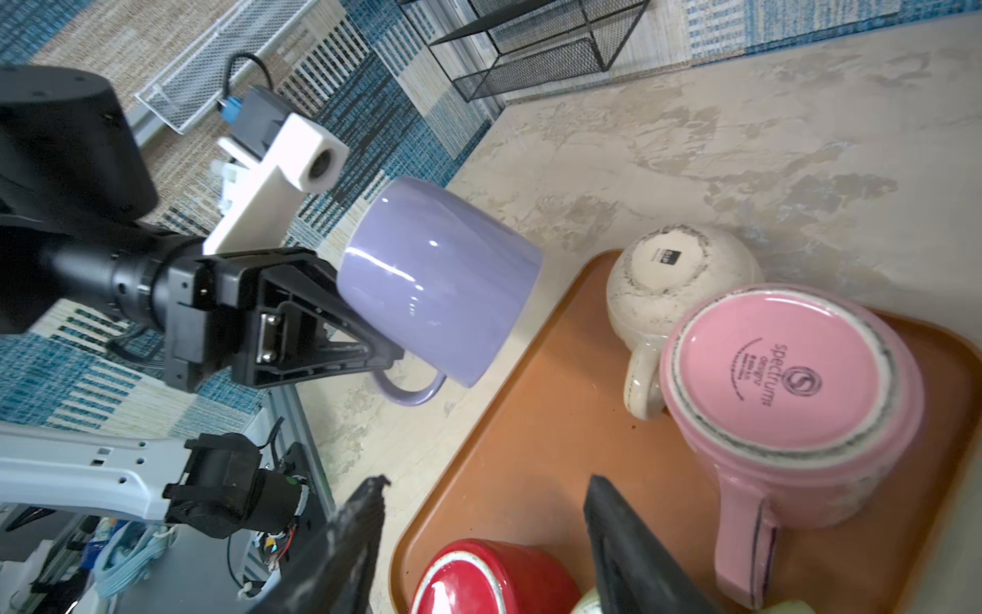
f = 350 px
Which way, left or right in the camera view, would the lavender mug at x=438, y=273 need to slide to close the horizontal gap with the cream mug at x=683, y=263? -> right
Name the side of the lavender mug at x=438, y=273 where the cream mug at x=683, y=263 is, left or right. -> right
Suppose you list the objects from nearest to farthest relative to the camera. Is the cream mug at x=683, y=263 listed later than the handle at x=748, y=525? -> yes
Nudging the pink mug at x=793, y=387 sideways with fingers on its right side in the camera's view: toward the gripper or away from the gripper? -> toward the gripper
If the picture loses rows of pixels from its top, does the pink mug at x=793, y=387 outlast the handle? -> no
Moving straight from the camera at a steady speed, which of the cream mug at x=683, y=263 or the pink mug at x=793, y=387 would be reached sooner? -> the pink mug
